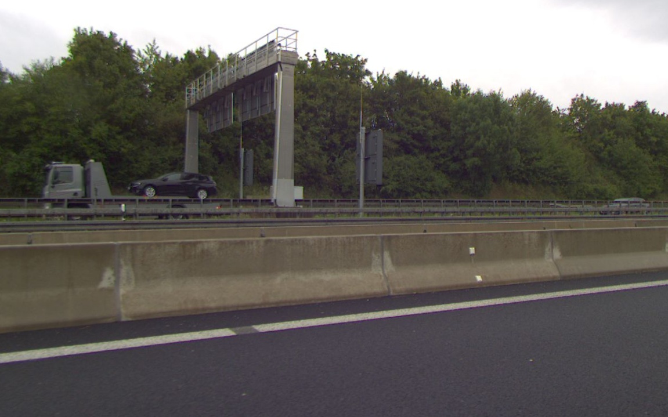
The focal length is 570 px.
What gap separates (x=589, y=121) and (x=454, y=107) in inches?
1041

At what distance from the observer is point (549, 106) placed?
7837cm

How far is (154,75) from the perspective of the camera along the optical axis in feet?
142

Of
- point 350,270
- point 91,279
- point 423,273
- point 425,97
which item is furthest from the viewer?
point 425,97

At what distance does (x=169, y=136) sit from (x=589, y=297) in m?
38.7

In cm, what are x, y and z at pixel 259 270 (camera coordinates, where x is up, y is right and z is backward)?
(-74, -92, -722)

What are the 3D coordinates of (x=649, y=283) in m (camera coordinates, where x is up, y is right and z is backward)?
(-1.14, 5.00, -8.94)

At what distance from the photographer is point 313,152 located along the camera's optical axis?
160ft

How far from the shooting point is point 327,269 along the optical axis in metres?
7.66

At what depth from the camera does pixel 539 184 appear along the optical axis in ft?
208

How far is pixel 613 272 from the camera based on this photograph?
32.8ft

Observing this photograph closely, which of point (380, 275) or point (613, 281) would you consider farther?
point (613, 281)

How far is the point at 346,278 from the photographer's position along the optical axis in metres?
7.76

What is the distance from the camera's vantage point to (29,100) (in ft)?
123

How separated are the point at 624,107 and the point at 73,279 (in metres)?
85.1

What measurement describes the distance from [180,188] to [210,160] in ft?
48.4

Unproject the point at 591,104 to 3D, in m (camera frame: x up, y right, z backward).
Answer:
(12.95, 33.10, -72.14)

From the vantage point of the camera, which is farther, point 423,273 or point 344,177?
point 344,177

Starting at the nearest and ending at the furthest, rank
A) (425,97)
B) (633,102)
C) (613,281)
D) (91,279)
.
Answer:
(91,279) < (613,281) < (425,97) < (633,102)

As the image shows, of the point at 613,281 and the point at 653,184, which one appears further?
the point at 653,184

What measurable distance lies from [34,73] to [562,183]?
53215 mm

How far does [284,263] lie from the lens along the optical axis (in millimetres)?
7356

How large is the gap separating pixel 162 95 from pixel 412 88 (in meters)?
23.8
